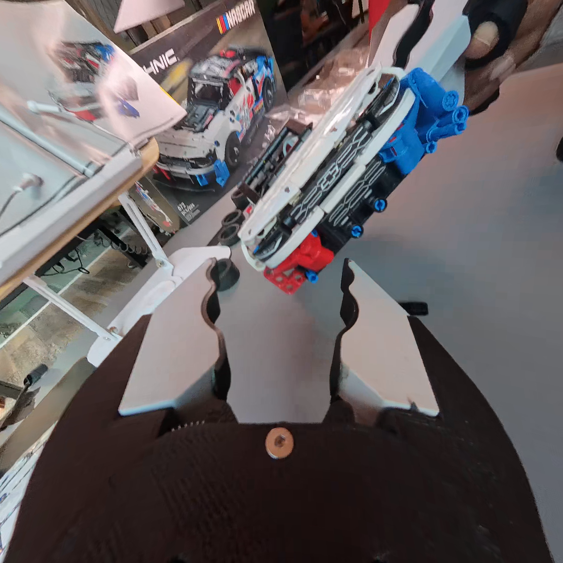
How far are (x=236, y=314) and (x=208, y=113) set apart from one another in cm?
42.7

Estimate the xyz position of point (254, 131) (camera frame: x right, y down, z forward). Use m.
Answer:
(-0.062, -0.342, 0.537)

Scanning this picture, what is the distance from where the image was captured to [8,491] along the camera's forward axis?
0.801ft

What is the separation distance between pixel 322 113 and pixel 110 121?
0.37 metres

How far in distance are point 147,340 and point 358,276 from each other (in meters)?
0.09

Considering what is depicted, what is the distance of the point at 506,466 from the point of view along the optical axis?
50mm

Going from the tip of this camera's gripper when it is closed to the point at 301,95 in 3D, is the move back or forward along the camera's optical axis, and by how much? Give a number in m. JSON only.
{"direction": "forward", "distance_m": 0.365}

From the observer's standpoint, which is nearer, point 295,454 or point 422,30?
point 295,454

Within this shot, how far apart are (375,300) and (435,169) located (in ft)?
0.92

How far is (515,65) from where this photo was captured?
190mm

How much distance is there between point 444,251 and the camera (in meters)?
0.21

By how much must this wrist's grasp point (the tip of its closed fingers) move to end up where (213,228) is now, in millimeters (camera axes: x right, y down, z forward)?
(-133, -89, 306)

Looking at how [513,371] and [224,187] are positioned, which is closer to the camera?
[513,371]

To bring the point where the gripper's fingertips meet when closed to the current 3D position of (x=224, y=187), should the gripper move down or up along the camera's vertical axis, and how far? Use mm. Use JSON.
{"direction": "up", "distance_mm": 200}

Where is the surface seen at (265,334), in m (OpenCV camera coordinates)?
(-0.016, 0.053, 0.237)

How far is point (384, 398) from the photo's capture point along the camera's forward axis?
0.06m

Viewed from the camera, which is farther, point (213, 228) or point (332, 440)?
point (213, 228)

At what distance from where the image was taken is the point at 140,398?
2.44 inches

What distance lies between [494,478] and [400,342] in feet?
0.12

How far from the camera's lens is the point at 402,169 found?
0.12 metres

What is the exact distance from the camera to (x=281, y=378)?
200 millimetres

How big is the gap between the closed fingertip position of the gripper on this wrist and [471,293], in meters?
0.15

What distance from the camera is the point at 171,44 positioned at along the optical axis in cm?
39.9

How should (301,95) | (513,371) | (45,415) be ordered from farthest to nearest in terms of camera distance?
(301,95), (45,415), (513,371)

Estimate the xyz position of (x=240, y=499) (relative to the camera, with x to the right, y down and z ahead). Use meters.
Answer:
(-0.007, 0.039, 0.042)

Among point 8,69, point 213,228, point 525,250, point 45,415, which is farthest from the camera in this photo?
point 213,228

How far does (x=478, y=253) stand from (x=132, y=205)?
394mm
